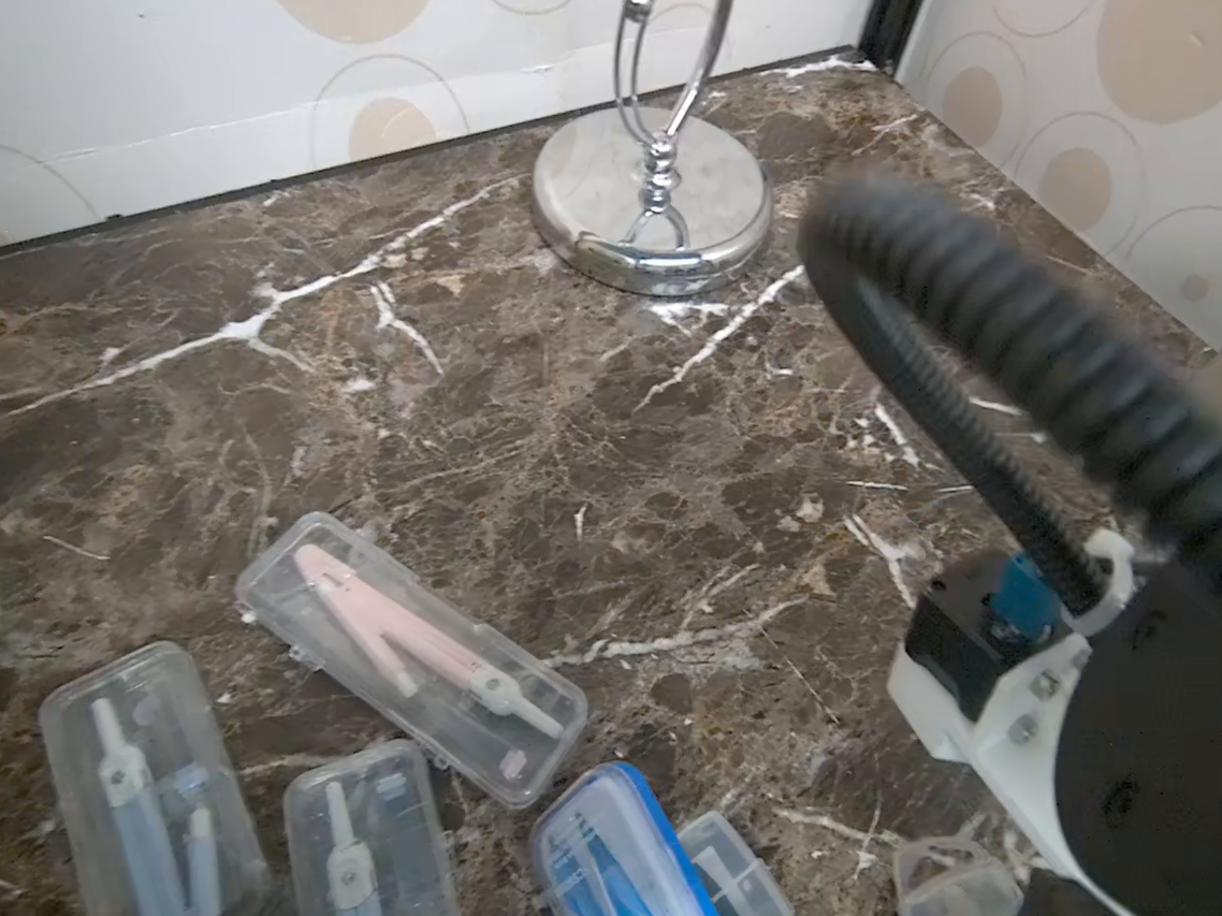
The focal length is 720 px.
Query: Longest visible extent of the case at pixel (471,695)?
Result: ~13.9 centimetres
Query: Estimate the real-world distance between the chrome stand at pixel (651,189) and the marble at pixel (651,480).
Result: ~17.8 centimetres
Query: Depth-wise, which is further back, the case at pixel (471,695) or the chrome stand?
Result: The chrome stand
Query: So how far away from us is the marble in this picture?
Result: ~34.0 centimetres
